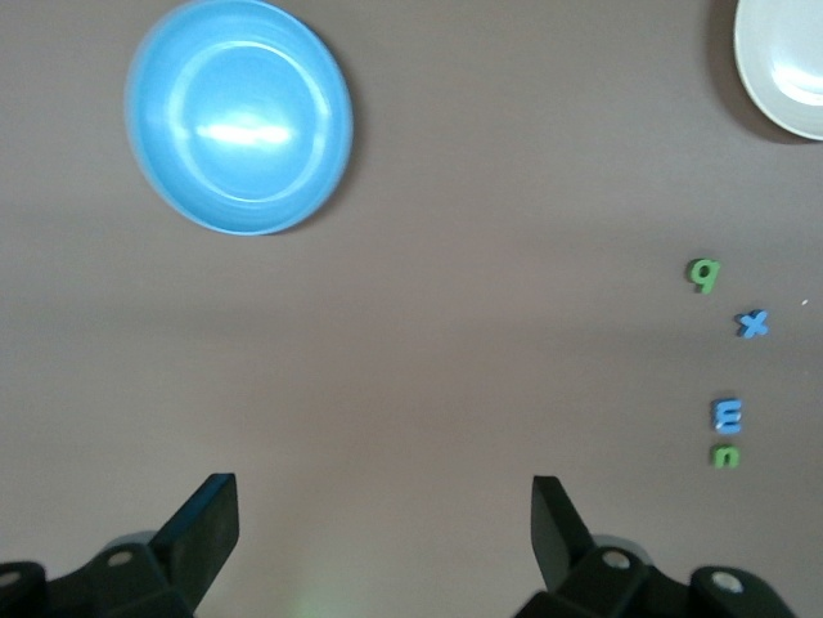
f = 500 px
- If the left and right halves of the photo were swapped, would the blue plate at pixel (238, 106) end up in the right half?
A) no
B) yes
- B
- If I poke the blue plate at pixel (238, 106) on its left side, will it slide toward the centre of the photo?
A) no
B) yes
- B
